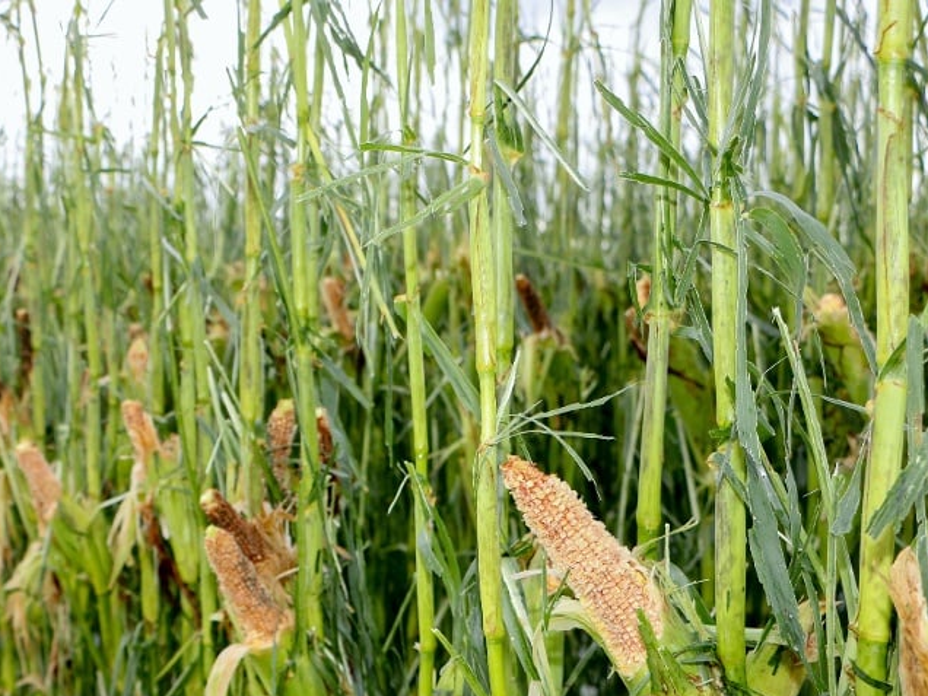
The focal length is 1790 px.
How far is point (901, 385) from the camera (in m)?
1.066
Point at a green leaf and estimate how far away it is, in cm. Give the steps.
Position in the image: (829, 261)
Endpoints: (776, 191), (876, 374)
Apparent size = √((876 − 776)² + (374 − 191)²) = 209 px
Physical size ≈ 13.0 cm
Depth = focal length × physical size ÷ apparent size = 1790 × 13.0 ÷ 209 = 111.3 cm
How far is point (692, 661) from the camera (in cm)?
120.9
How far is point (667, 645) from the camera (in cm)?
121.7
